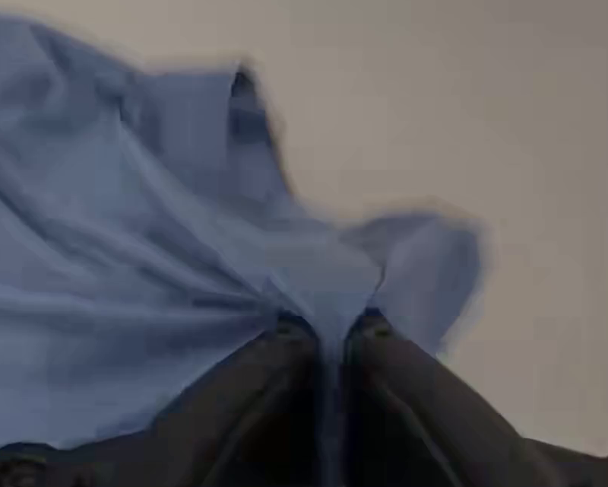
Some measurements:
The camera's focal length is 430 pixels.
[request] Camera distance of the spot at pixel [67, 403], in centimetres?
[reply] About 22.0 cm
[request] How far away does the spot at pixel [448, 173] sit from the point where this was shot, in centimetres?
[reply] About 28.4 cm
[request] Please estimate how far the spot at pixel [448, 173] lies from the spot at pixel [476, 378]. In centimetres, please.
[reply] About 13.8 cm
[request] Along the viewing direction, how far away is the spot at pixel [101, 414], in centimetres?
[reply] About 21.9 cm
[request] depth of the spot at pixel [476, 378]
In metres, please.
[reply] About 0.251 m
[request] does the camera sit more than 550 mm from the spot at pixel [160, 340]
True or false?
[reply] False
